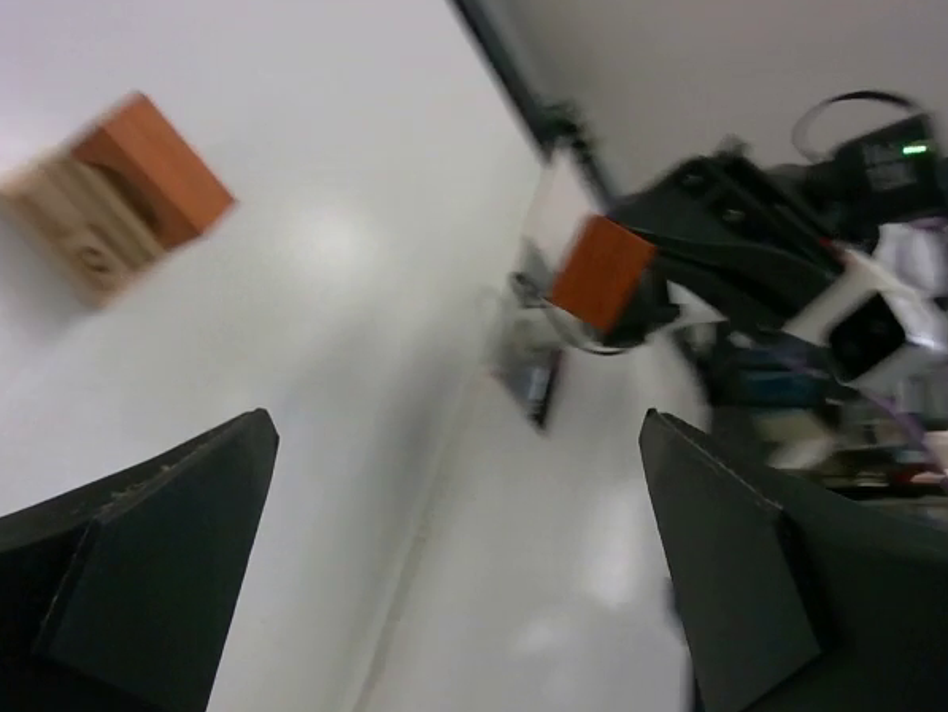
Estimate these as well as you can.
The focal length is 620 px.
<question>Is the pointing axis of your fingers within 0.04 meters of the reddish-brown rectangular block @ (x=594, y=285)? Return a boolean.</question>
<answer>false</answer>
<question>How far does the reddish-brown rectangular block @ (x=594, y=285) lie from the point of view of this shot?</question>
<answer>around 0.263 meters</answer>
